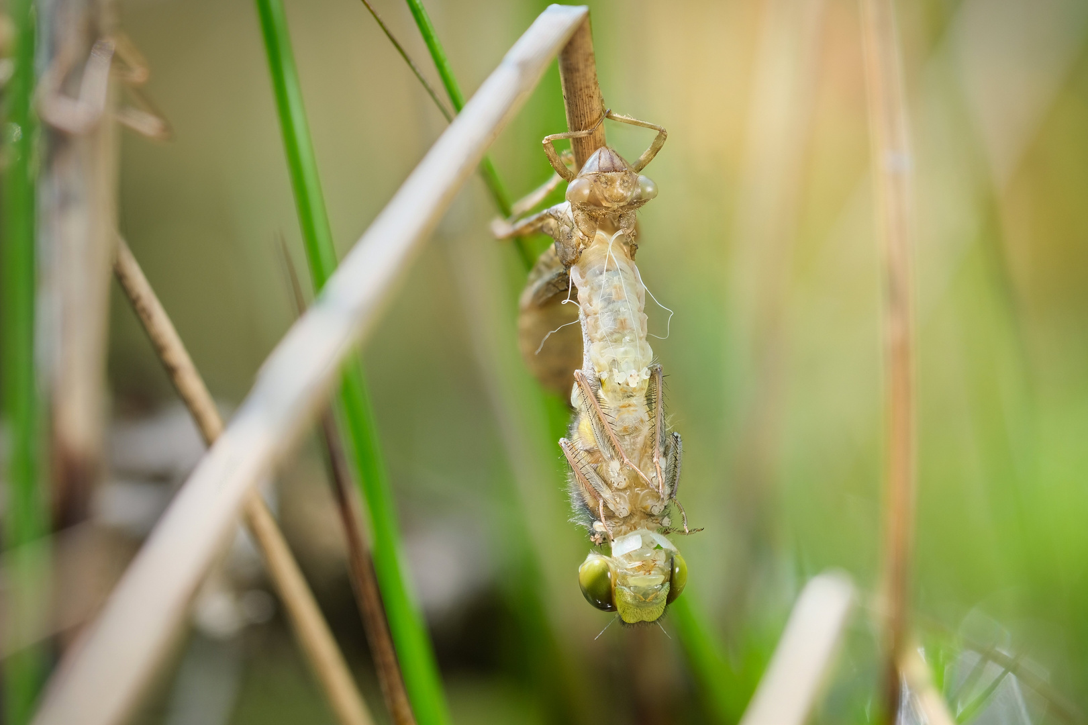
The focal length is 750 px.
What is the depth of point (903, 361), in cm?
9.3
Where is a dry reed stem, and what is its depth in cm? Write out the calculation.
Location: (77, 244)
Endpoints: (73, 523), (82, 5)
Apparent span = sqrt((82 - 73)**2 + (523 - 5)**2) = 518 px
Physical span ~ 4.4 cm
Distance = focal length * physical span / apparent span = 750 * 4.4 / 518 = 6.4 cm
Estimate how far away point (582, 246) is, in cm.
7.0
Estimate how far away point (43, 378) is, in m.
0.064
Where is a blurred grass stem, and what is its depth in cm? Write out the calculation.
Location: (284, 403)
Endpoints: (61, 724), (562, 5)
Apparent span = sqrt((562 - 61)**2 + (724 - 5)**2) = 876 px
Physical span ~ 5.6 cm
Distance = focal length * physical span / apparent span = 750 * 5.6 / 876 = 4.8 cm
